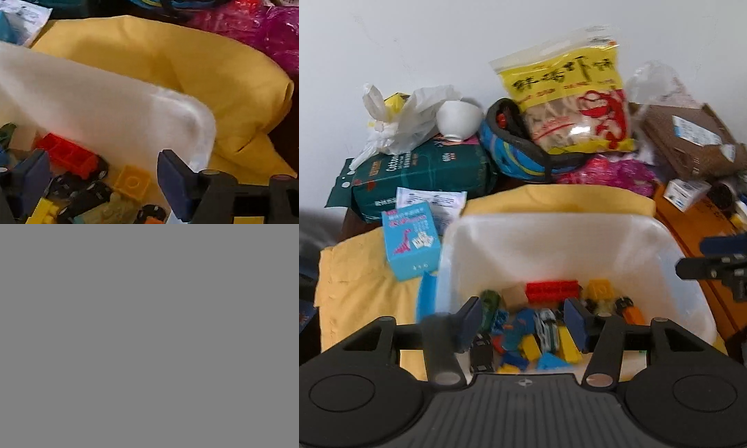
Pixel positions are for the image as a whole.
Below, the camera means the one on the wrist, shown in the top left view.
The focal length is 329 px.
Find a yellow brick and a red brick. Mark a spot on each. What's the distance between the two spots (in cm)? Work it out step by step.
Yellow brick: pixel (131, 180), depth ≈ 32.1 cm
Red brick: pixel (70, 150), depth ≈ 34.5 cm
Difference in the image plane ≈ 6.8 cm
Depth difference = 34.5 - 32.1 = 2.4 cm
Straight-line distance = sqrt(difference in the image plane^2 + depth difference^2) = sqrt(6.8^2 + 2.4^2) = 7.2 cm
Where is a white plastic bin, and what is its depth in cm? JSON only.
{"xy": [90, 88], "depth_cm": 27.7}
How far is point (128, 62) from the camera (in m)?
0.41
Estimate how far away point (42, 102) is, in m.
0.33
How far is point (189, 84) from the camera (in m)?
0.36
